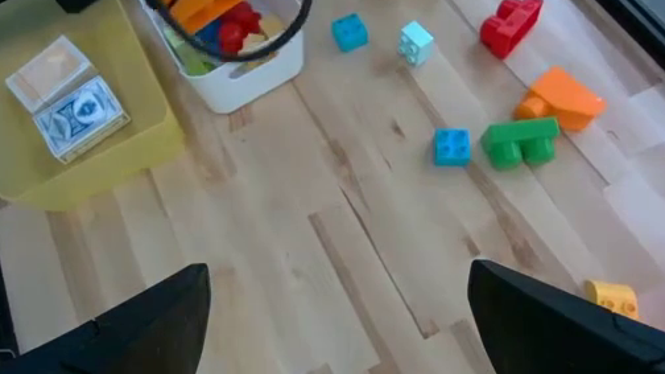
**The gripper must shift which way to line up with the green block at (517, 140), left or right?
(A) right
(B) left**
A

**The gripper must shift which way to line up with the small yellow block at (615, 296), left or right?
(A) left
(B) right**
B

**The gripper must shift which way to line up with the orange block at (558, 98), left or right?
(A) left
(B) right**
B

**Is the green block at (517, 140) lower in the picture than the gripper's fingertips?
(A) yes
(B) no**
B

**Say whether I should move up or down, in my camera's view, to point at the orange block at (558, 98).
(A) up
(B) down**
A

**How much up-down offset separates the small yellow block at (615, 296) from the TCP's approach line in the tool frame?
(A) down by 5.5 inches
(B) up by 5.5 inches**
A

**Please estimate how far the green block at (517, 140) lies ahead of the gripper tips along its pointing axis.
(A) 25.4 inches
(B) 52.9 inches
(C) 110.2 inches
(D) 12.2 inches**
D

